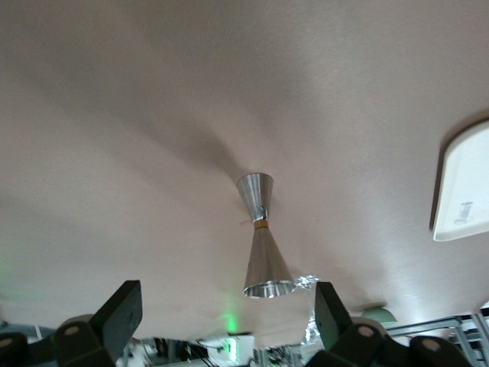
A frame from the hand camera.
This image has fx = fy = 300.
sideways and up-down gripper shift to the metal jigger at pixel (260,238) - right: 2.3 centimetres; up: 0.4 centimetres
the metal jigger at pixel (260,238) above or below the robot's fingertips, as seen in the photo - above
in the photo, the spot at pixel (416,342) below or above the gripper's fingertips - below
